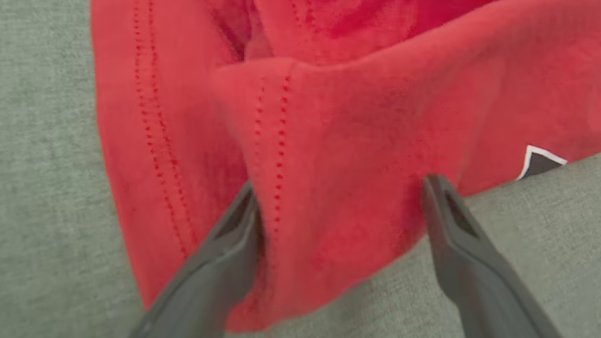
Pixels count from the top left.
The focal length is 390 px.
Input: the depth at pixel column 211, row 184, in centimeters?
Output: about 11.0 cm
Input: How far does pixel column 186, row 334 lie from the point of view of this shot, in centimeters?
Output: about 6.6 cm
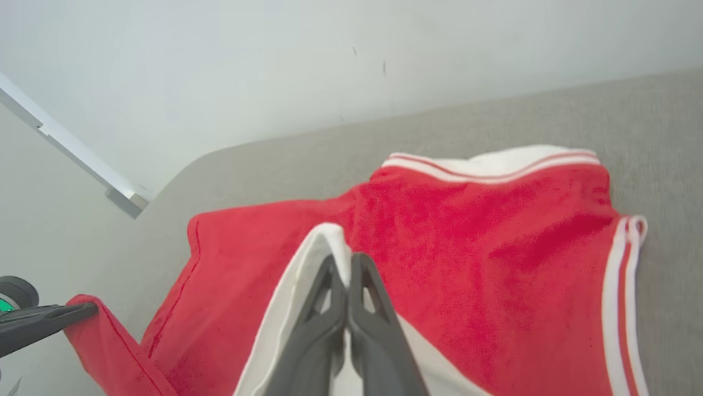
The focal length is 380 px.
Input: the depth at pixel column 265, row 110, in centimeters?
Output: about 67.3 cm
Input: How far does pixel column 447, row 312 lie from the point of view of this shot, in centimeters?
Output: about 21.6 cm
